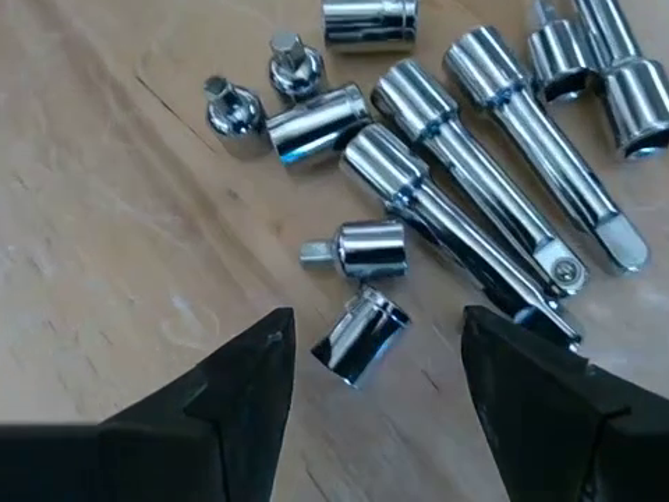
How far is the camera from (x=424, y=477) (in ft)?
0.35

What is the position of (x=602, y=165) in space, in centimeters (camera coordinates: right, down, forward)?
(7.0, -2.2, 11.6)

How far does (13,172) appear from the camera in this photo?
0.473ft

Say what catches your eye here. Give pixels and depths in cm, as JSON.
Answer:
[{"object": "small silver socket", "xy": [360, 335], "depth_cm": 10.6}]

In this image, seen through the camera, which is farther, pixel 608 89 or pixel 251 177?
pixel 251 177

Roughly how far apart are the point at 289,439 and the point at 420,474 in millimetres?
33

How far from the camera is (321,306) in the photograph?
0.392ft

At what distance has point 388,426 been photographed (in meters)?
0.11

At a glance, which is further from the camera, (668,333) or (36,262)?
(36,262)

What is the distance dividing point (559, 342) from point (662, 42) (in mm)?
89

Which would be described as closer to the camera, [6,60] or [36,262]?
[36,262]

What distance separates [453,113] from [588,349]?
6.6 cm

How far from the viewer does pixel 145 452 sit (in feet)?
0.13

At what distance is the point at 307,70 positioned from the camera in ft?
0.40

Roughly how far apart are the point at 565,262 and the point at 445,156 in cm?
3.8

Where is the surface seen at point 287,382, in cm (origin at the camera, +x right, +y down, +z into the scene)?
(-0.9, 2.7, 9.3)

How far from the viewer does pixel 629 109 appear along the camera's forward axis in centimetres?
10.6

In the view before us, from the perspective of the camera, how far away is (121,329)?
126mm
